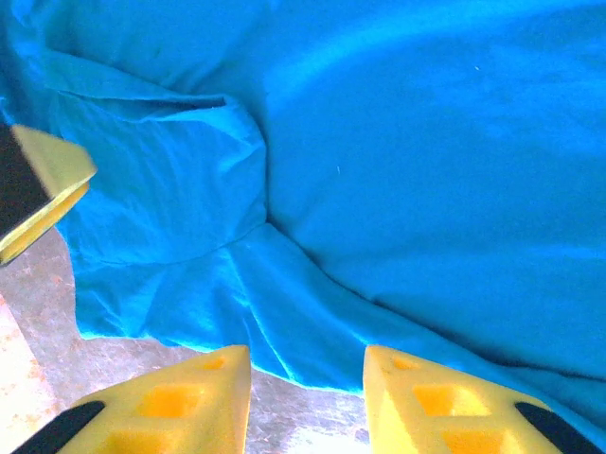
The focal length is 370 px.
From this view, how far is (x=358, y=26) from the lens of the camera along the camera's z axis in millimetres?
155

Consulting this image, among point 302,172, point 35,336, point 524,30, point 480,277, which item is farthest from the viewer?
point 35,336

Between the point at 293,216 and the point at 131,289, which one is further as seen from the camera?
the point at 131,289

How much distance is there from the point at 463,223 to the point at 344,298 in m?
0.07

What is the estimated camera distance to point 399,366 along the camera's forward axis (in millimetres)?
79

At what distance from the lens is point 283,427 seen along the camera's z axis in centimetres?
29.8

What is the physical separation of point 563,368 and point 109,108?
28.6 cm

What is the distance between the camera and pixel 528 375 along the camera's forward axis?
17.2 centimetres

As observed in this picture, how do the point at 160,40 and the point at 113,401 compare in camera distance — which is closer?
the point at 113,401

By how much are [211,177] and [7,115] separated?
0.20 metres

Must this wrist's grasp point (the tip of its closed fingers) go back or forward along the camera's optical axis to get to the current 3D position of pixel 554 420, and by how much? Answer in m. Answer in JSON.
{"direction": "back", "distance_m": 0.035}

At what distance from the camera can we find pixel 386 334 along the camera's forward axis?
0.20m

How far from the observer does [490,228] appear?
0.16 metres

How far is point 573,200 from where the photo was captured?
13.9 centimetres

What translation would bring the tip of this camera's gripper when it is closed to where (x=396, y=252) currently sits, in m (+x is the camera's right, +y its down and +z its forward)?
(0.044, -0.021, 0.092)

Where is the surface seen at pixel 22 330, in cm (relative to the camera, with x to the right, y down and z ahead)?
(-39.0, 14.6, 50.2)

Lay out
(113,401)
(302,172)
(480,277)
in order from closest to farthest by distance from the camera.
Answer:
1. (113,401)
2. (480,277)
3. (302,172)

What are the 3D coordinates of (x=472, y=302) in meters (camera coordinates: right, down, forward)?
(0.077, 0.037, 0.173)

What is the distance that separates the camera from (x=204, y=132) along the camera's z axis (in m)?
0.21

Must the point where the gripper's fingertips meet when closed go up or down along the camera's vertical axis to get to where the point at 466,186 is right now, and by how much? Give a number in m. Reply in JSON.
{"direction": "up", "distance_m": 0.051}

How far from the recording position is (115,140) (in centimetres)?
25.3

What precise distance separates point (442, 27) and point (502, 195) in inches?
2.79

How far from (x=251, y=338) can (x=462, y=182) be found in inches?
6.45

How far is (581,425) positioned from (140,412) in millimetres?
188

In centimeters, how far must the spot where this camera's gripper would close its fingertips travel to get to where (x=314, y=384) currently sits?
13.1

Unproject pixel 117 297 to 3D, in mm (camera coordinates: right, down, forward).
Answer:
(-155, 60, 301)

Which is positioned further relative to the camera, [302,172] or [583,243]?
[302,172]
